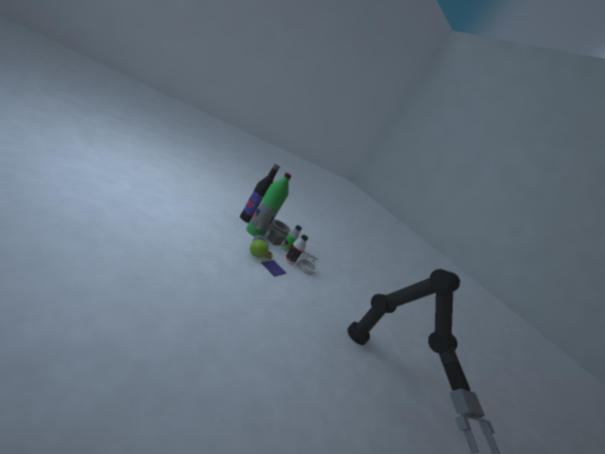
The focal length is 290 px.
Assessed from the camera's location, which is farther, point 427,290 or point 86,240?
point 427,290

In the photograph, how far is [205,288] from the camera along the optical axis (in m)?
0.847

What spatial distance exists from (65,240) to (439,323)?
1.047 m

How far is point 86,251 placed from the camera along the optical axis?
730 mm

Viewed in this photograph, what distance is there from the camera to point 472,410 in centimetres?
75.1

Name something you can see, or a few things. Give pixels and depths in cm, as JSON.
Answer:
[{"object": "tile", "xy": [273, 268], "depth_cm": 114.5}, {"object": "bottle", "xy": [258, 195], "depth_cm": 131.8}]

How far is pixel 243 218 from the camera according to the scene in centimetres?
136.4

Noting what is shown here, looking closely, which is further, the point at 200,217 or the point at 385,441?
the point at 200,217

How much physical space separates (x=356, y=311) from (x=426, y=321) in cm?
56.4

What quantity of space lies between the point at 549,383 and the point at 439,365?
3.801ft

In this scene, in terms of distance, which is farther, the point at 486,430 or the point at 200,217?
the point at 200,217

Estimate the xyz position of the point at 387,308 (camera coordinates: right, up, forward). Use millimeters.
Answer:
(283, -274, 974)

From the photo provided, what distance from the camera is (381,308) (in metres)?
0.974

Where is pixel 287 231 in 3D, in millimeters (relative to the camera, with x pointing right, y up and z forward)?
(-72, -21, 1422)

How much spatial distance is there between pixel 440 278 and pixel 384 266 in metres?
1.121

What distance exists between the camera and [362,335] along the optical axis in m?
1.026

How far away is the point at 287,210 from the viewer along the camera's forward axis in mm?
1843

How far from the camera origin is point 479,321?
6.862 ft
